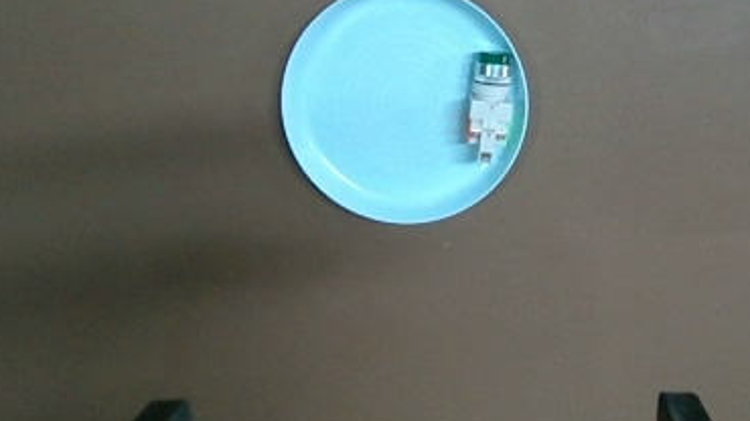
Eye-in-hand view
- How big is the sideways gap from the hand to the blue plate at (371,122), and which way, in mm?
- left: 72 mm
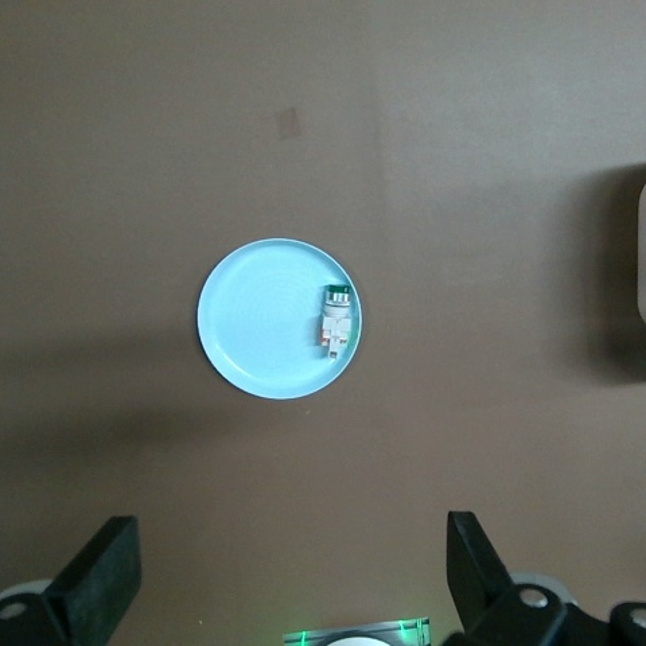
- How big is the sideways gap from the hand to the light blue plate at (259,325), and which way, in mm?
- left: 70 mm
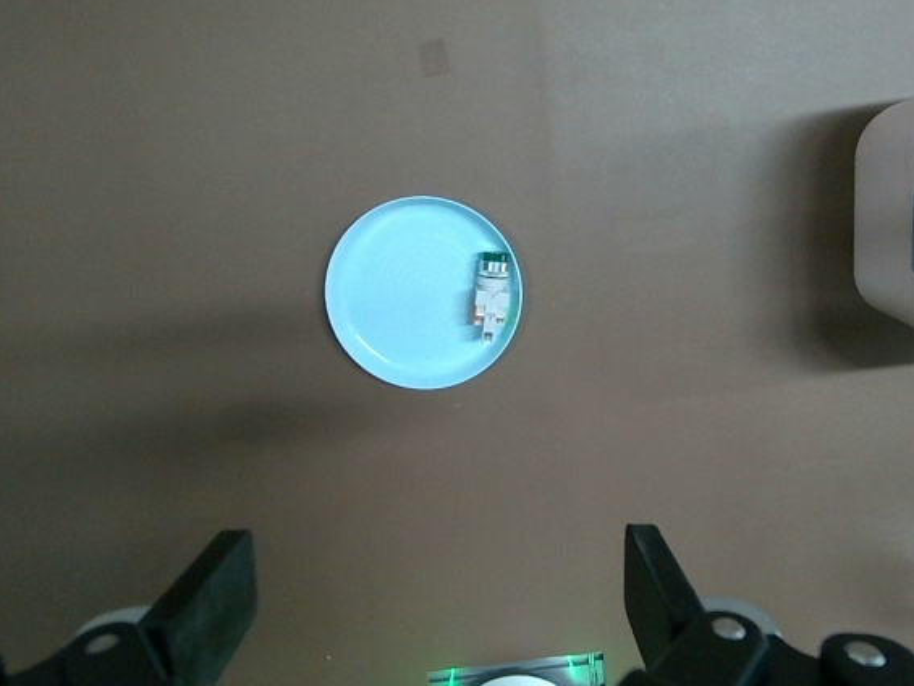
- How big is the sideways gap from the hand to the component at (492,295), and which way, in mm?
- right: 19 mm
